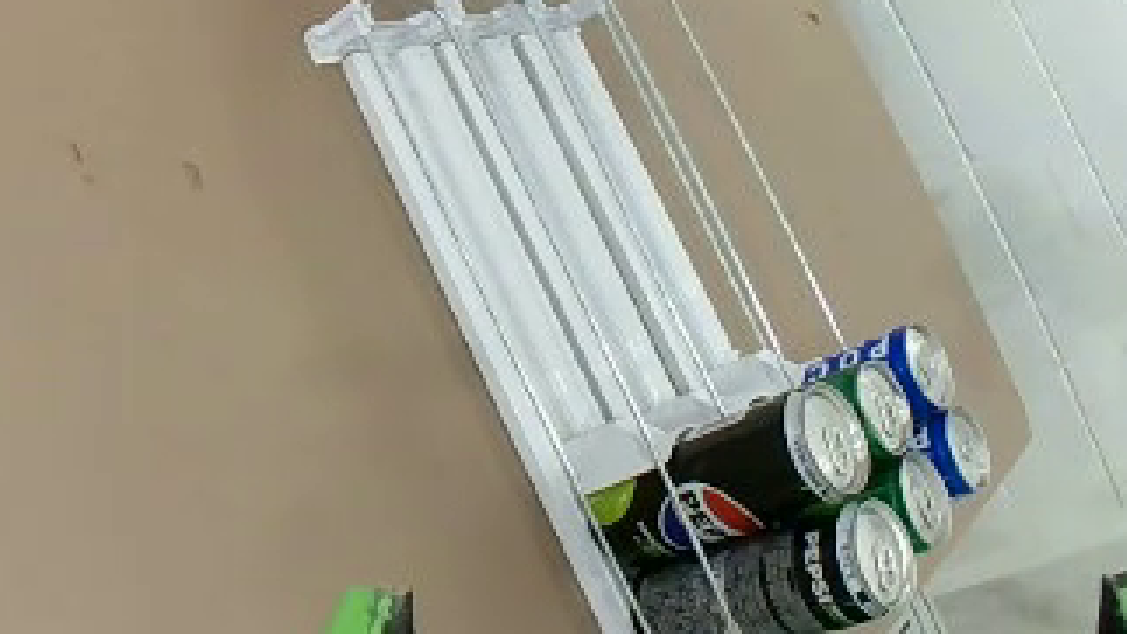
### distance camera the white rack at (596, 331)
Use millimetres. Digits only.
697

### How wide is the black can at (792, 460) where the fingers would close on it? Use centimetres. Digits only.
5.4

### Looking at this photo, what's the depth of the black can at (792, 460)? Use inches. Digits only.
21.4

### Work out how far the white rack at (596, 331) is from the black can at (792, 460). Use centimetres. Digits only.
18.0

